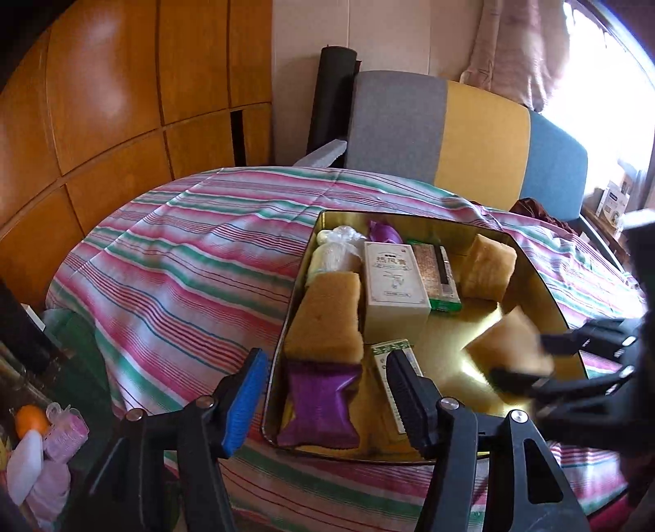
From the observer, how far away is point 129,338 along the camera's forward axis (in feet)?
0.65

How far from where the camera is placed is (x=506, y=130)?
2.094 feet

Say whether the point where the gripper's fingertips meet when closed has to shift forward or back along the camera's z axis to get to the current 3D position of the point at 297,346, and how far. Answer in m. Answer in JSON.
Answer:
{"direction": "forward", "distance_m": 0.037}

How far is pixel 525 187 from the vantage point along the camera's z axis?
2.349 feet

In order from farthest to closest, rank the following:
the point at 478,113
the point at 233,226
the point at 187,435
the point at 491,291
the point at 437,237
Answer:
the point at 478,113, the point at 233,226, the point at 437,237, the point at 491,291, the point at 187,435

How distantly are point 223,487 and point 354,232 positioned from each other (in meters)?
0.28

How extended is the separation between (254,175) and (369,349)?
19.31 inches

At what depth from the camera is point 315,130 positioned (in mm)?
966

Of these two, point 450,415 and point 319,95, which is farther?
point 319,95

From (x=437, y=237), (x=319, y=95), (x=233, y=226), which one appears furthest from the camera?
(x=319, y=95)

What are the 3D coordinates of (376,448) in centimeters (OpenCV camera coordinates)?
(3.7, 11.7, 15.2)

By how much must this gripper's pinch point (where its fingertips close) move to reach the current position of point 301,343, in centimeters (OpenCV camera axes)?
(-1.6, 0.5, 3.8)

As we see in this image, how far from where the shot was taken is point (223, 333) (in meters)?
0.23

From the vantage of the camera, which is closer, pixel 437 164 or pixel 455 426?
pixel 455 426

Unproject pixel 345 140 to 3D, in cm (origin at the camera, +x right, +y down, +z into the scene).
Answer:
(8.4, -60.2, 91.6)

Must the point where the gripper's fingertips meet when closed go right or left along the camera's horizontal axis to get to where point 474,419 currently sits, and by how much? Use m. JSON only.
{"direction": "right", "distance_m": 0.048}

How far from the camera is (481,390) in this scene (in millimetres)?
180

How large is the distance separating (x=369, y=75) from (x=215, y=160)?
2.367ft

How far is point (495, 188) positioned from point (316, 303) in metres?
0.98

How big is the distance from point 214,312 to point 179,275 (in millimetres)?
85

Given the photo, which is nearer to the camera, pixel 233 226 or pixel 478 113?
pixel 233 226

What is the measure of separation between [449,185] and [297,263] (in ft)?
2.74

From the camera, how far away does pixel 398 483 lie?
13.0 cm

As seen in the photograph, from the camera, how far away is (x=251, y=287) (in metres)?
0.28

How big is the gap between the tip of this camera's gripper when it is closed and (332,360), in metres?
0.04

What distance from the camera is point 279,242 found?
13.30 inches

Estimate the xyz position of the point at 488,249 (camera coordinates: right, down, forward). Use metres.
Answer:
(0.175, -0.040, 0.226)
